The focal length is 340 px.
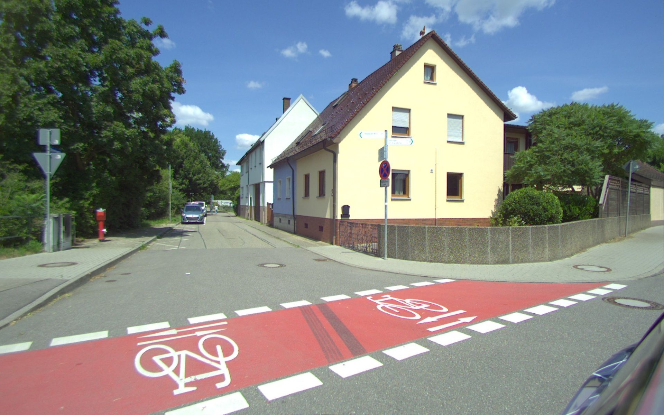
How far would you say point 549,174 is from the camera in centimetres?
1277

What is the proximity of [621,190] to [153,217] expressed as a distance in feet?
95.7

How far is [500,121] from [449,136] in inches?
123

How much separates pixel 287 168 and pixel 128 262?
1324cm

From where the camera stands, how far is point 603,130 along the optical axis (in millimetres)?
12670

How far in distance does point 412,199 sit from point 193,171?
4064 centimetres

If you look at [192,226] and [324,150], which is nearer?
[324,150]

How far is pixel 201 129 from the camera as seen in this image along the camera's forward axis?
238 ft

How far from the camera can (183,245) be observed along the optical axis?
13376 millimetres

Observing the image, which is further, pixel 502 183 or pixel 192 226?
pixel 192 226

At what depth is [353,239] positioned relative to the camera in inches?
516

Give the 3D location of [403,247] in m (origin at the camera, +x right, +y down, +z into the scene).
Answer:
(2.26, 1.26, 10.20)

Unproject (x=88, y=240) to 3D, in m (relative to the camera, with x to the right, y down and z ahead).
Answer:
(-9.60, 1.41, 13.79)

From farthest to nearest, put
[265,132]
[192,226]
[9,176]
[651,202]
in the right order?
[265,132] → [192,226] → [651,202] → [9,176]

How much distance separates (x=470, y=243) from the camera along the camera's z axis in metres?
9.05

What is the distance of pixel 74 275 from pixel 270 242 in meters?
9.41

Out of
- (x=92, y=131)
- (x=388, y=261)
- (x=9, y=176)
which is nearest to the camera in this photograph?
(x=388, y=261)

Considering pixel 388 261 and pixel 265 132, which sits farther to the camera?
pixel 265 132

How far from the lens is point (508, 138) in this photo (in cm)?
2064

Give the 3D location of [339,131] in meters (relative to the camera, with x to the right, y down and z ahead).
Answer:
(0.47, -2.82, 13.99)

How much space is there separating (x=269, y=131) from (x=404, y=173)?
15840mm

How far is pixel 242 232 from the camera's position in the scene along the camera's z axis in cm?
2103

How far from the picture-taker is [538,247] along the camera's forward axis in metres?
8.89
